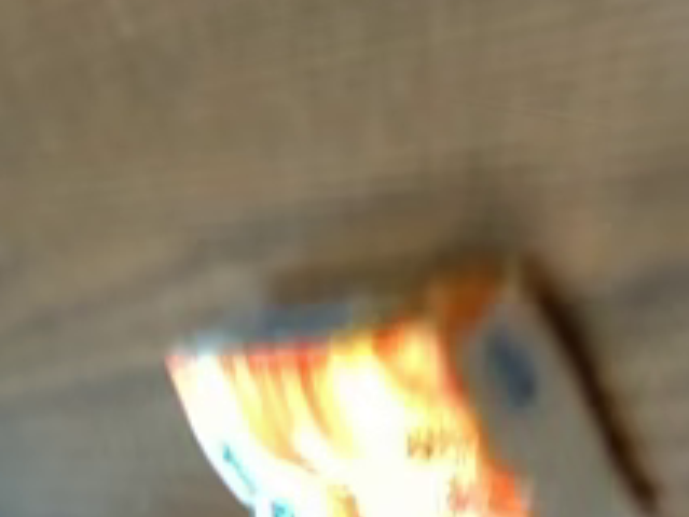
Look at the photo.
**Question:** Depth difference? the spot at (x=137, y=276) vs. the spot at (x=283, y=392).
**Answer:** around 0.073 metres

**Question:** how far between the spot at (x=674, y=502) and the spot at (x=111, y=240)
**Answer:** around 0.136 metres

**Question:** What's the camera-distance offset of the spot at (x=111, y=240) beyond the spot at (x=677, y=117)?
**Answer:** around 0.110 metres

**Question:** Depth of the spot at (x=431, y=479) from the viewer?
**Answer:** around 0.152 metres

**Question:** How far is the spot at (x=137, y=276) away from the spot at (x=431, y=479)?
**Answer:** around 0.109 metres

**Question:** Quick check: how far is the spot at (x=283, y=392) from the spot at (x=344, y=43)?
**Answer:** around 0.055 metres

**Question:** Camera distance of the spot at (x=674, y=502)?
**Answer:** around 0.161 metres

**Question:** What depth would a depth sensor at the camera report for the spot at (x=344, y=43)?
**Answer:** around 0.160 metres

